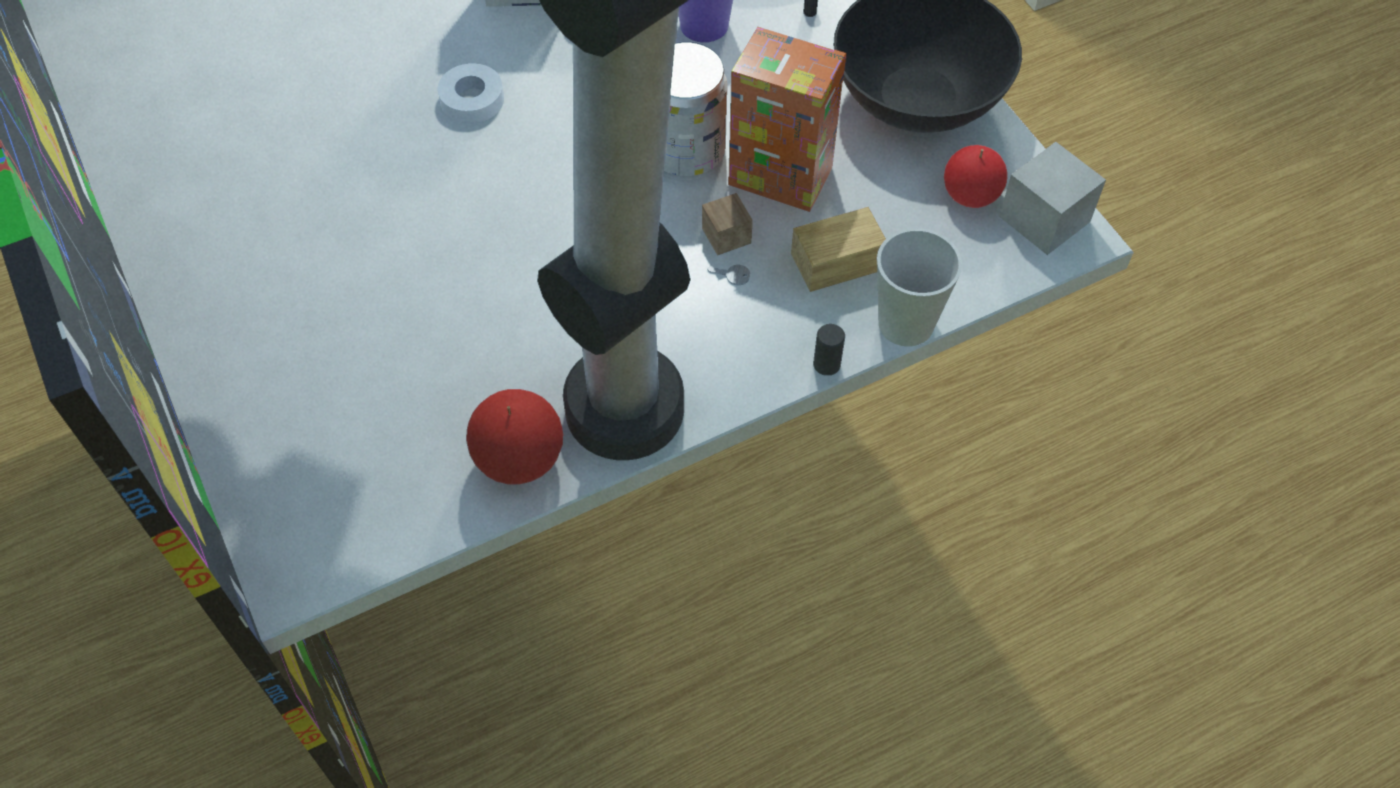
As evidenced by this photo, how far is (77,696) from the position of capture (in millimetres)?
2044

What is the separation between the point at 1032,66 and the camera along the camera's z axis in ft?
8.884

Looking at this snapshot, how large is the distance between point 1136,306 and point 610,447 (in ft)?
4.725

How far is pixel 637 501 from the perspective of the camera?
2.212 meters

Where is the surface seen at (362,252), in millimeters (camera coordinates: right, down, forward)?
(-330, -138, 1388)

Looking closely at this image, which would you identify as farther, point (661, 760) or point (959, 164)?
point (661, 760)

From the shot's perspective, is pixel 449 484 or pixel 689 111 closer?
pixel 449 484

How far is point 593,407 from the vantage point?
1253mm

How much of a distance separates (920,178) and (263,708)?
1.234 m

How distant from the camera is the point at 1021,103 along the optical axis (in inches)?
104.62

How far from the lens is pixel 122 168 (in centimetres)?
144.5

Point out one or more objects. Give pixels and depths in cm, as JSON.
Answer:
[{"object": "box", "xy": [784, 117], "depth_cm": 131.9}]

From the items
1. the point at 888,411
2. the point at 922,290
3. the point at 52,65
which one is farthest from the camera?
the point at 888,411

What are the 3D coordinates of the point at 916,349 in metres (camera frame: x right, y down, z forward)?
(0.203, -0.042, 1.331)

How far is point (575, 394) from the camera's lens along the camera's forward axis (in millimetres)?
1260

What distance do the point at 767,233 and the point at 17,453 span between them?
4.778ft

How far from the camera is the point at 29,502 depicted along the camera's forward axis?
2.210 meters

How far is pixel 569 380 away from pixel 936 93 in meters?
0.527
